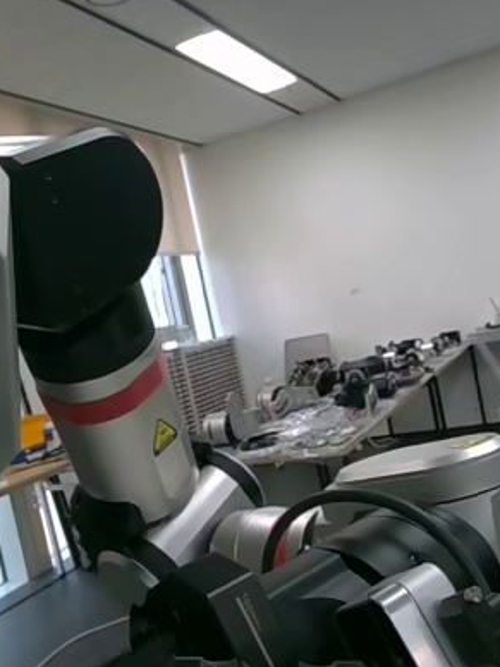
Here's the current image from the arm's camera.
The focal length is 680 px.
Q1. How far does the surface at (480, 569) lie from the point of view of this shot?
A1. Close to 0.9 ft.

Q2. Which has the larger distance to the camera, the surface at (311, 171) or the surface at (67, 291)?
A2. The farther one is the surface at (311, 171).

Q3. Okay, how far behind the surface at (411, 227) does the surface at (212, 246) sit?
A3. The surface at (212, 246) is 2.6 ft farther back.

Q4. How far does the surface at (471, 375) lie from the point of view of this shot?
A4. Maybe 15.9 ft.

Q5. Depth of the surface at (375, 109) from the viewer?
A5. I'd say 16.6 ft.

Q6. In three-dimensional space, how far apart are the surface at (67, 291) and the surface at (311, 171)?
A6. Close to 16.8 ft.

